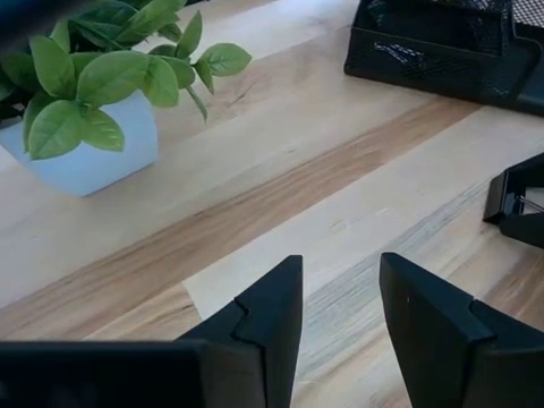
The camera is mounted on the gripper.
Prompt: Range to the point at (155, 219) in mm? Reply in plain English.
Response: Depth: 218 mm.

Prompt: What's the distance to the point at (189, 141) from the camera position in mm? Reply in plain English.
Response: It's 248 mm away.

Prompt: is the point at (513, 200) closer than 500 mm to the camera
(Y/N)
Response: Y

